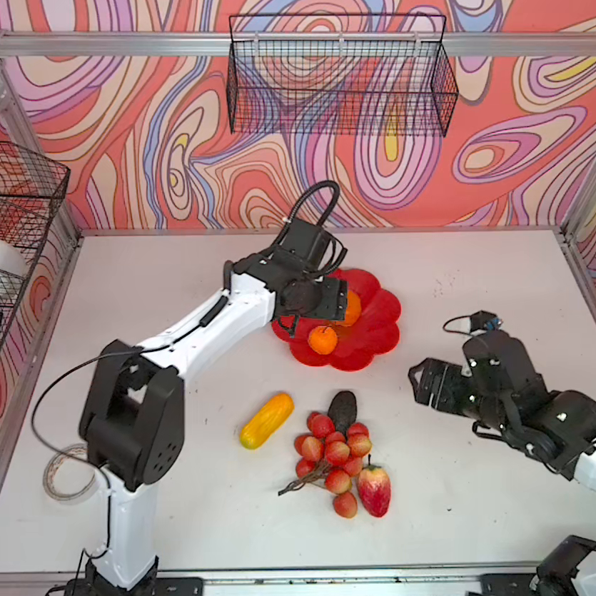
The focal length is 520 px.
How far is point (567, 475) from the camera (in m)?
0.552
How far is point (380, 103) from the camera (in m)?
1.045
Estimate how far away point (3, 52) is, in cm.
91.9
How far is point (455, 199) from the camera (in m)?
1.220
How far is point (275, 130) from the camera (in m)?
1.090
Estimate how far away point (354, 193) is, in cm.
121.4
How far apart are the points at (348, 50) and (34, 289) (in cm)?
80.1
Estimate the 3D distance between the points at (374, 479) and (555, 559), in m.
0.264
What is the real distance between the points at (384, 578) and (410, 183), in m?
0.796
